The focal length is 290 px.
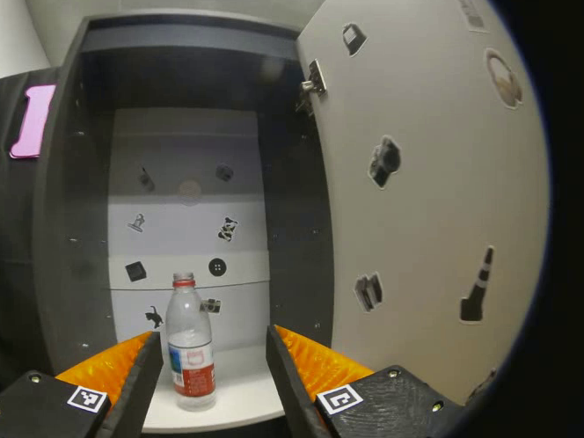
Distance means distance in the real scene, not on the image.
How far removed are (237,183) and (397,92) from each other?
1.290ft

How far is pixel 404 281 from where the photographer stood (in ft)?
0.795

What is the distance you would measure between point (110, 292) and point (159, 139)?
1.167 ft

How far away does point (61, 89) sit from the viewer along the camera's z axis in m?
0.201

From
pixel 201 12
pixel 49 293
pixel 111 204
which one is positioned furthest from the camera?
pixel 111 204

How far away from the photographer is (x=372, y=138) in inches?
10.65

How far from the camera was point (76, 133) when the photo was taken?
0.262m

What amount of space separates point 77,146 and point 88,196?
93mm

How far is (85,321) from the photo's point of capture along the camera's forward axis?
27.3cm

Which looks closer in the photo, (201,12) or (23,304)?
(201,12)

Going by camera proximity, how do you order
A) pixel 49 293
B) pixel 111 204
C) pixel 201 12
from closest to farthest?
pixel 49 293
pixel 201 12
pixel 111 204

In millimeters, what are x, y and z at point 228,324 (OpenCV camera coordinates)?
(-119, 251, 539)

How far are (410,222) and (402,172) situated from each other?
1.95 inches

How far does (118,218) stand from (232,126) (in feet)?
1.051

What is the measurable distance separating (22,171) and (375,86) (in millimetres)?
880

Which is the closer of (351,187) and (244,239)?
(351,187)

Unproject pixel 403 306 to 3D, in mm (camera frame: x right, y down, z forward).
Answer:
(110, 92, 239)

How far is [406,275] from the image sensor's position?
24.1 centimetres

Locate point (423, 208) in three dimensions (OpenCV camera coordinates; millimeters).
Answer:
(116, -7, 225)

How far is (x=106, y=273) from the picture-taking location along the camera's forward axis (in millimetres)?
410

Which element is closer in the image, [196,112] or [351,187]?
[351,187]

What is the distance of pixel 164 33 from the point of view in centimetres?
27.9

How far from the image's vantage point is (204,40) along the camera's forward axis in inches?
11.99
